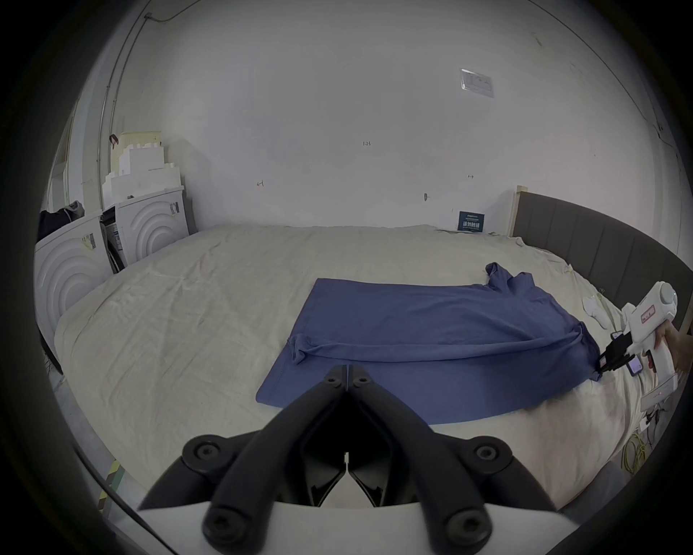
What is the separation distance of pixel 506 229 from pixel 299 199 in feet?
4.297

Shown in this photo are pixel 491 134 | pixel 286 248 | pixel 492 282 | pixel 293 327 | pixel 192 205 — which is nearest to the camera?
pixel 293 327

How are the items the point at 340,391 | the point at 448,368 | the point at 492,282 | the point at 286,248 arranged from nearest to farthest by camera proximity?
the point at 340,391 < the point at 448,368 < the point at 492,282 < the point at 286,248

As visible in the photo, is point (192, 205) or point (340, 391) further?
point (192, 205)

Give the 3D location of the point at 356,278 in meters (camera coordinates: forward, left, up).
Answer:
(0.510, -0.022, -0.001)

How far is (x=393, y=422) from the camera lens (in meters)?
0.060

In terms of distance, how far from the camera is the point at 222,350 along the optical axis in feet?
0.953

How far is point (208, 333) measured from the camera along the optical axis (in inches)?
12.65

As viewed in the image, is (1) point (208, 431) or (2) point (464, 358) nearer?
(1) point (208, 431)

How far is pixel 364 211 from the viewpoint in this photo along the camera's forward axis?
1.111 metres

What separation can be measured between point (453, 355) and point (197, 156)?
173.6 centimetres

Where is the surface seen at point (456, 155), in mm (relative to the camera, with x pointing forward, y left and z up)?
(906, -609, 685)

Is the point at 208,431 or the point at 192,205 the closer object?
the point at 208,431

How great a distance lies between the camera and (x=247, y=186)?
1.106 m

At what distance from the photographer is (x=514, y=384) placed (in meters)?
0.214

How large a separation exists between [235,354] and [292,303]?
0.525ft

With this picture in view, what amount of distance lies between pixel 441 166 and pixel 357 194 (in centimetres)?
50.1

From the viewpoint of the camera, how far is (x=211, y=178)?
1092 millimetres

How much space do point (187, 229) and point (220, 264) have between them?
0.935m

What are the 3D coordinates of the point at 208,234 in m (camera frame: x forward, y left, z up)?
(0.982, 0.795, 0.251)

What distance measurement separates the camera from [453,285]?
47.5cm

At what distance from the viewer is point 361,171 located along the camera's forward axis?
3.334 feet

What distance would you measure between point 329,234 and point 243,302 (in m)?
0.556
